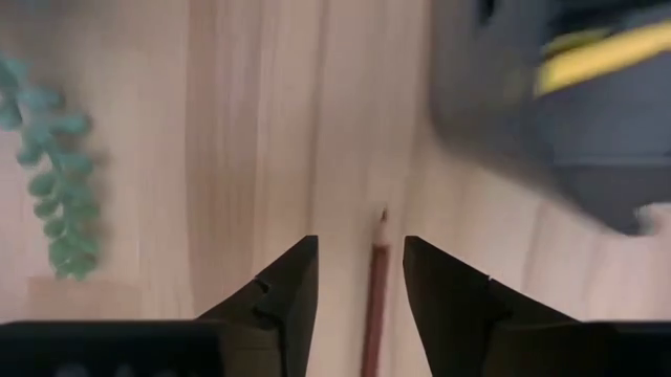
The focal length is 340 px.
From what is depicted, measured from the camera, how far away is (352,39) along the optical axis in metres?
0.131

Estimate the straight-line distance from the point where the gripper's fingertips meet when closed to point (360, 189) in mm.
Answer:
37

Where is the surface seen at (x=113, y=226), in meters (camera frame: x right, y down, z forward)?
(-0.090, 0.015, 0.139)

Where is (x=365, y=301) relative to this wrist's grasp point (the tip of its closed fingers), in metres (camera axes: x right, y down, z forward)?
(0.004, 0.030, 0.040)

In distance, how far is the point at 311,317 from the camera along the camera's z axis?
0.089 metres

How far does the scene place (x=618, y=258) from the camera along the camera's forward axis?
0.491 ft

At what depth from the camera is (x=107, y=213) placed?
13.8 cm

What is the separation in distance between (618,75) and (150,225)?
197 millimetres

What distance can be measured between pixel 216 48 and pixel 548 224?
0.508ft

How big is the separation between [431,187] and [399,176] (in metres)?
0.014

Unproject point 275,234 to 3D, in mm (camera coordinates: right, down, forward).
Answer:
(-24, 18, 142)

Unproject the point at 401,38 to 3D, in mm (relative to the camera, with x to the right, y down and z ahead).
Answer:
(27, -59, 132)

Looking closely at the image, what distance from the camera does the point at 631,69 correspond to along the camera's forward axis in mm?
132

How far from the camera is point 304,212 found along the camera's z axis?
14.1 centimetres

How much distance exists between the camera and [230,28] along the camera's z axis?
0.129 m

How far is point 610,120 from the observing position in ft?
0.446

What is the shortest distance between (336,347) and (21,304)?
0.135 meters

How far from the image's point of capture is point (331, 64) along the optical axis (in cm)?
13.3

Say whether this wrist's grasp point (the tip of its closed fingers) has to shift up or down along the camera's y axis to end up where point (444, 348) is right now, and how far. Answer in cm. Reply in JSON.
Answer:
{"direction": "down", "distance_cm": 1.8}

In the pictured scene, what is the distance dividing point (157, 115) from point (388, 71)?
92 mm

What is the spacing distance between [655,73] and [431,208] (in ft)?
0.335

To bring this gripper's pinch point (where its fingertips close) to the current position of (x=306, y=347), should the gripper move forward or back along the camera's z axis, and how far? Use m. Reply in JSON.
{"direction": "back", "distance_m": 0.025}
